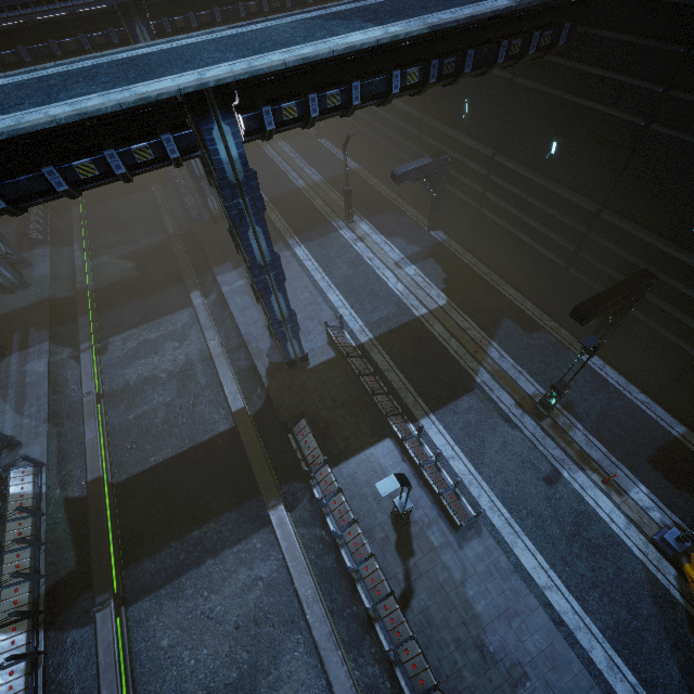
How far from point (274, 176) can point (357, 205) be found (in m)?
8.81

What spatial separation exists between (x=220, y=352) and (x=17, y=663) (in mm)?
13059

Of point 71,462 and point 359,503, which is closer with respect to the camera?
point 359,503

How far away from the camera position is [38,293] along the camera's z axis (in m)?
22.7

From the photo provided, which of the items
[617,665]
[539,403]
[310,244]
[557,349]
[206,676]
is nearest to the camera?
[617,665]

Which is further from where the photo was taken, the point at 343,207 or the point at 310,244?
the point at 343,207

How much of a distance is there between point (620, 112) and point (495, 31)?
532 centimetres

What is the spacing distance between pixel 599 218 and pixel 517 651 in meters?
15.6

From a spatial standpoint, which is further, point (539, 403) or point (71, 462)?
point (71, 462)

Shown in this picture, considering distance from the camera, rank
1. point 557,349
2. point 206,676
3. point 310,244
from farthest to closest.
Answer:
1. point 310,244
2. point 557,349
3. point 206,676

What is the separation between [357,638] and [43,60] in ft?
94.1

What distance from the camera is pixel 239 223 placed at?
1098 cm

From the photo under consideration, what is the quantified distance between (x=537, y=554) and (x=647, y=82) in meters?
15.8

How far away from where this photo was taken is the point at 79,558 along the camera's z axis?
13844 millimetres

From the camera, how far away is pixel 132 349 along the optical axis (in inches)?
811

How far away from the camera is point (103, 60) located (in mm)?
9492

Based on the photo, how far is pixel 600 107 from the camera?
1229cm

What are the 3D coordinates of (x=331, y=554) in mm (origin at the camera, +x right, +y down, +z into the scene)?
(-593, 7826, 13078)

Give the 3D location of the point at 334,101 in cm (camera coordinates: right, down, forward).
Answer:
(-35, -696, 983)

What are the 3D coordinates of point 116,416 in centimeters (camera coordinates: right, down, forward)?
(-1190, 361, 1792)

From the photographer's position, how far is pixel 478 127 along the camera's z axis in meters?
17.4

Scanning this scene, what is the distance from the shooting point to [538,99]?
46.0 ft

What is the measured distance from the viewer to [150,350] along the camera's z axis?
67.1ft
